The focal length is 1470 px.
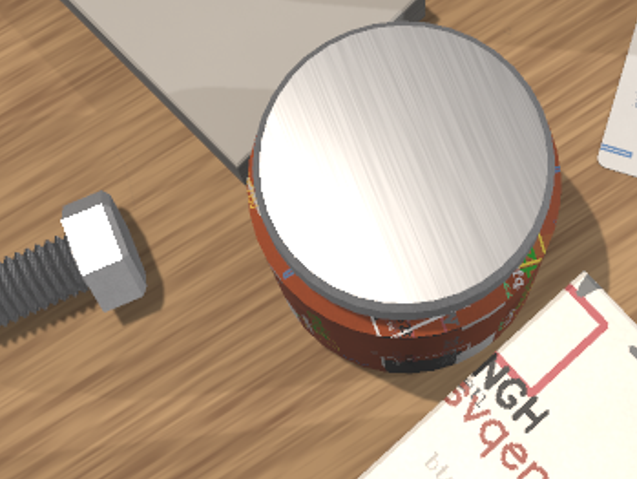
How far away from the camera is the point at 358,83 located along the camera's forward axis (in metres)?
0.376

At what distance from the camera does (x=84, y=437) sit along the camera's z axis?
0.458m

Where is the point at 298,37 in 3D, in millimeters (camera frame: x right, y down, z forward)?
(-6, -63, 458)

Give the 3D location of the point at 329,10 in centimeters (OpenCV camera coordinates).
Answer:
(0.3, -7.2, 45.9)

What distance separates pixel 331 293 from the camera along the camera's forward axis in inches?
14.43

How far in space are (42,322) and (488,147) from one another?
16.8cm

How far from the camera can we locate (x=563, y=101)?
1.547 feet

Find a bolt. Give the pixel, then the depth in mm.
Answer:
[20, 286], 447 mm

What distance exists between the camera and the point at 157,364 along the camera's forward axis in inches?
18.16

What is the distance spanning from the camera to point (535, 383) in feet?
0.814

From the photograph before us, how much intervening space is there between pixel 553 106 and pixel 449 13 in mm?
46

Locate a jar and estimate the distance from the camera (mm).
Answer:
(404,194), 369 mm

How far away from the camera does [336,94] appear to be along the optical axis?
37.6 centimetres

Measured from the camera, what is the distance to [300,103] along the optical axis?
1.234 feet
